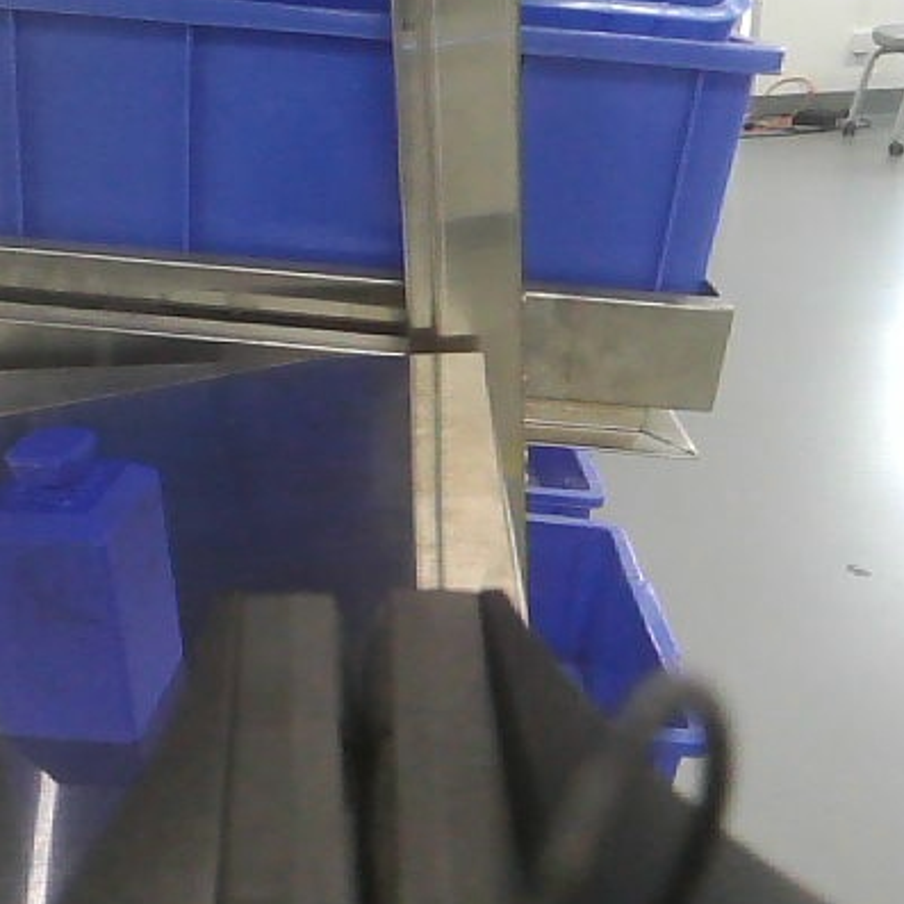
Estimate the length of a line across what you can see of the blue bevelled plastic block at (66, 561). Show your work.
Real span ≈ 9.4 cm
Opposite edges: (47, 428), (93, 744)
Apparent span = sqrt((93 - 47)^2 + (744 - 428)^2) = 319 px
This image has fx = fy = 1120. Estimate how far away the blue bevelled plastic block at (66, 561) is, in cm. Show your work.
Distance = focal length * real span / apparent span = 1120 * 9.4 / 319 = 33.0 cm
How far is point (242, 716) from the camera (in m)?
0.092
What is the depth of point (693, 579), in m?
1.687
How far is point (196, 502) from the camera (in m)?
0.467
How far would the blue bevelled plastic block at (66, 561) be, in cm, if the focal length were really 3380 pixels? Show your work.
Distance = focal length * real span / apparent span = 3380 * 9.4 / 319 = 99.6 cm
